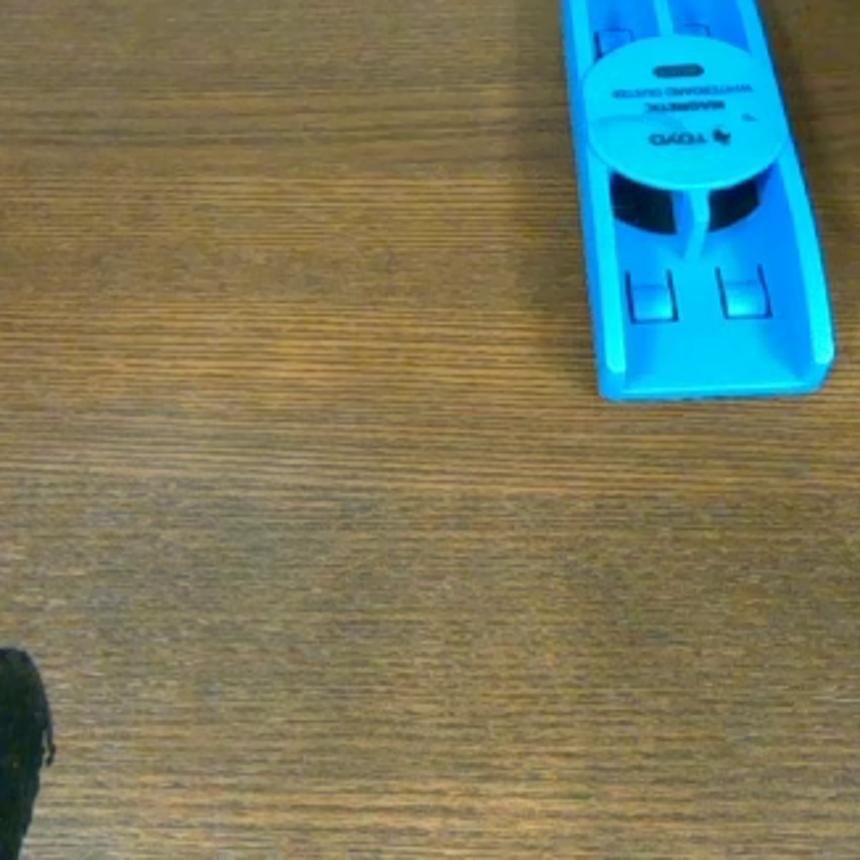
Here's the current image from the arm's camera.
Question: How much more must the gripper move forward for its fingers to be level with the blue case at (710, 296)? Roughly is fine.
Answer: roughly 12 centimetres

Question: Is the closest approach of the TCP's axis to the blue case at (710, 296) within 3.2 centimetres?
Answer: no

